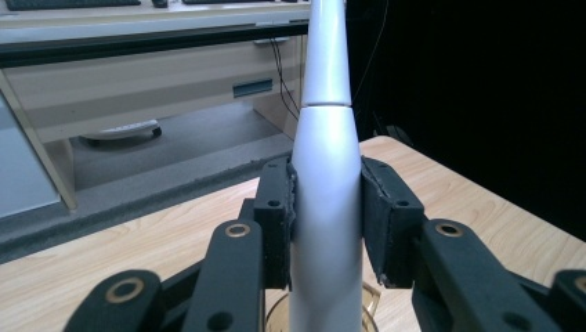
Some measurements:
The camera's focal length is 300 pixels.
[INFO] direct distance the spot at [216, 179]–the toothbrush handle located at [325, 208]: 148.7 cm
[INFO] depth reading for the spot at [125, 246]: 37.3 cm
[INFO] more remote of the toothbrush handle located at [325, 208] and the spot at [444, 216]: The spot at [444, 216]
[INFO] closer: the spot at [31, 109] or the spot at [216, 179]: The spot at [31, 109]
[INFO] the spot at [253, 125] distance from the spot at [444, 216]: 168.8 cm
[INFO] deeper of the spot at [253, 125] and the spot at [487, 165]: The spot at [253, 125]
